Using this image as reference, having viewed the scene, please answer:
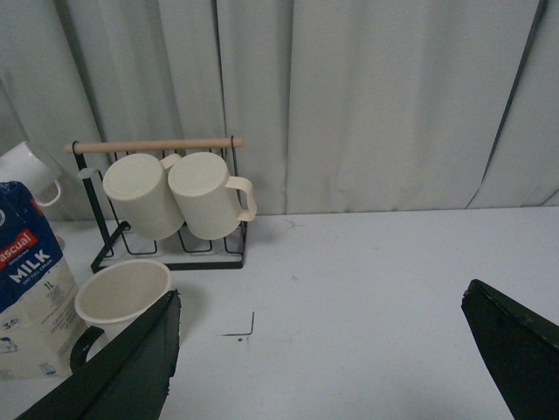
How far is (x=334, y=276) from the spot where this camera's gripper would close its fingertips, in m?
0.402

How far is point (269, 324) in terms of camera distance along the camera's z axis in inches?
16.63

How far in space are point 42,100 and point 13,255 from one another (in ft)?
0.997

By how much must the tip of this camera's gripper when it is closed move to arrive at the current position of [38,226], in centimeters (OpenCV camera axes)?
(-22.2, -1.2, 20.6)

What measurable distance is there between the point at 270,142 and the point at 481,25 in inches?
12.74

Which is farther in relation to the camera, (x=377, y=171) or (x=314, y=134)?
(x=377, y=171)

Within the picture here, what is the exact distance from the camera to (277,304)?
0.451 meters

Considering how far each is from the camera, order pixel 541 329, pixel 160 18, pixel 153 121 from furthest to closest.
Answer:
1. pixel 153 121
2. pixel 160 18
3. pixel 541 329

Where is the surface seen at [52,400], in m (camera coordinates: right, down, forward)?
(-0.041, 0.034, 0.062)

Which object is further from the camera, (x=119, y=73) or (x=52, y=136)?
(x=52, y=136)

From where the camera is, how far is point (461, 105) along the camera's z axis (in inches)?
20.14

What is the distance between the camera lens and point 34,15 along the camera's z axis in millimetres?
434

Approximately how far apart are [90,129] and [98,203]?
114 millimetres

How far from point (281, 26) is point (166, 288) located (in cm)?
35.5

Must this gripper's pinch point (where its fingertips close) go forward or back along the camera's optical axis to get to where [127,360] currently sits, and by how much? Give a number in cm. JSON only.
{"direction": "back", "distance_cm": 2.9}

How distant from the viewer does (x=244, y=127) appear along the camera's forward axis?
1.725 ft

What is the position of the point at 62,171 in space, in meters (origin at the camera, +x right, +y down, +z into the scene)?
(-0.351, -0.068, 0.557)

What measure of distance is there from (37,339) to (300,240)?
0.367 m

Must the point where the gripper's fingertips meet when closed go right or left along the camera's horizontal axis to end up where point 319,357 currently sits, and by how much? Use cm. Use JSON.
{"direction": "right", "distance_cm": 3.5}

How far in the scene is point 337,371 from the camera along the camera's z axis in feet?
1.197

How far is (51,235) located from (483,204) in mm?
665

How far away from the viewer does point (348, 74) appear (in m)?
0.485

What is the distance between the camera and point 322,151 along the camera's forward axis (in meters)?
0.555

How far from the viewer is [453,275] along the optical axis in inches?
19.32

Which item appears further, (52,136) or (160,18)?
(52,136)

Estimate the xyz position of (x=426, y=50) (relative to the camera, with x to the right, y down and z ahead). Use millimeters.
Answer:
(201, -225, 473)

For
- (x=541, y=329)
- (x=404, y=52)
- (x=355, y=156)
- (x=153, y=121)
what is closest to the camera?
(x=541, y=329)
